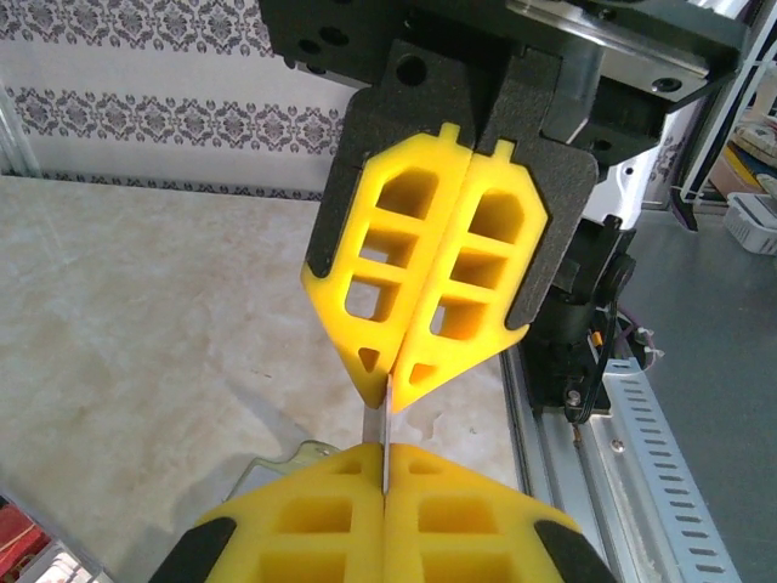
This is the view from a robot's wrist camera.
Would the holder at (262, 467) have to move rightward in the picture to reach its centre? yes
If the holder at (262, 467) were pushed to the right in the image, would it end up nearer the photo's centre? yes
